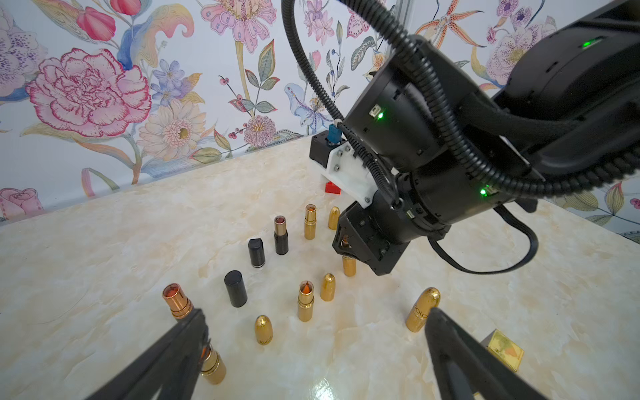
> what is distance of the point at <431, 71> to the camera
No need to be exact. Don't use digits.
Twelve centimetres.
> Between the point at <93, 152> and the point at <83, 77>, what's the distance? No need to be exact. Don't use digits.
Twelve centimetres.
> I need to know which is nearer the camera, the point at <83, 77> or the point at <399, 347>.
The point at <399, 347>.
> Do you think the point at <436, 219> or the point at <502, 16> is closer to the camera?
The point at <436, 219>.
> What's the range from the camera to the point at <554, 222>? No need to be exact. Don't use digits.
Forty-four centimetres.
> What's the depth to the point at <93, 152>? No need to be exact. Don't use digits.
Forty-two centimetres.
